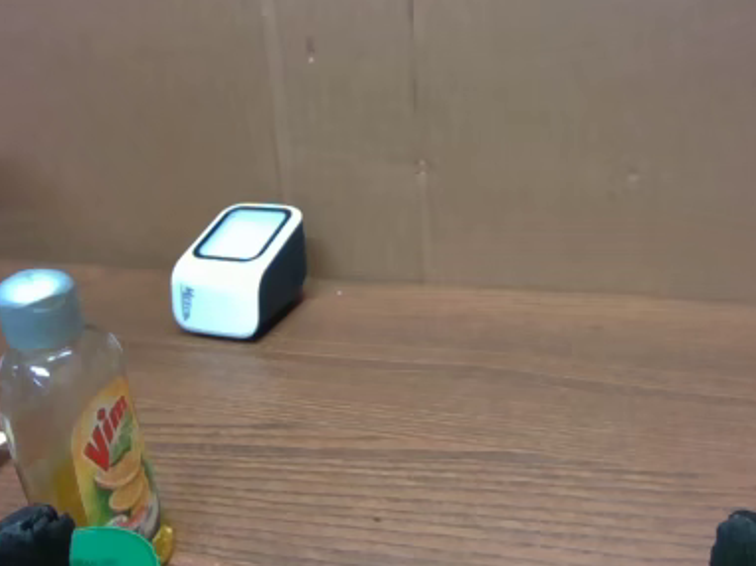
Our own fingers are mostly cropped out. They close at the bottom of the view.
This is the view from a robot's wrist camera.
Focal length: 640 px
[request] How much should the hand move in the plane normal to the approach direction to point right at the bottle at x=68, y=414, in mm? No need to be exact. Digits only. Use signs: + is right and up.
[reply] (-147, -85)
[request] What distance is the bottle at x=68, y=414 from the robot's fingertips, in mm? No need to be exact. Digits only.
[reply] 231
